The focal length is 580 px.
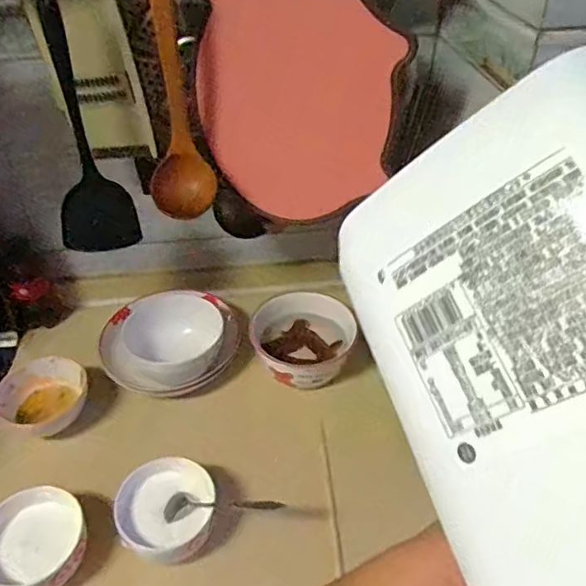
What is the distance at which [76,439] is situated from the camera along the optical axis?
733mm

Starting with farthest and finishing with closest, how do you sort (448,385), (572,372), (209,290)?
(209,290), (448,385), (572,372)

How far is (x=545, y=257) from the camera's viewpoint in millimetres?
149

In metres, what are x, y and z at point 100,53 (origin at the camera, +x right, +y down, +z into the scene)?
(-0.216, -0.268, 0.620)

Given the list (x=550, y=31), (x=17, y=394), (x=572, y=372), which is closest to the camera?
(x=572, y=372)

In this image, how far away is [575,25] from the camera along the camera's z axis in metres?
0.506

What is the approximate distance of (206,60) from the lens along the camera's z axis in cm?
63.4

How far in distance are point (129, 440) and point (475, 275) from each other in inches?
26.58

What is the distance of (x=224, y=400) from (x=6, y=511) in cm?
28.7

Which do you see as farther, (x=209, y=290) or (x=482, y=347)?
(x=209, y=290)

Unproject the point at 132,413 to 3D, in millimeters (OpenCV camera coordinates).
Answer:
(-211, 156, 756)

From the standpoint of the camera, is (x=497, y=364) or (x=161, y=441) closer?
(x=497, y=364)

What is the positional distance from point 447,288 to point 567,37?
0.463 meters

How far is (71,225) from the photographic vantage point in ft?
2.365

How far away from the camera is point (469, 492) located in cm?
16.5

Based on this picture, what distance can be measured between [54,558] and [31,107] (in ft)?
1.842

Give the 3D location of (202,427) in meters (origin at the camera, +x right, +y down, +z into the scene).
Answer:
(-0.122, 0.180, 0.779)

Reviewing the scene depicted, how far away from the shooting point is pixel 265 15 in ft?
1.953

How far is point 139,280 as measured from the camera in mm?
935

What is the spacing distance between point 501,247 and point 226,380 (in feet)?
2.173

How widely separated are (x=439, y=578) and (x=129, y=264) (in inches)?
31.41

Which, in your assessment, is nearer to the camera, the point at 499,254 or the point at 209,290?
the point at 499,254

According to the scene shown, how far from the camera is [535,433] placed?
0.496 ft
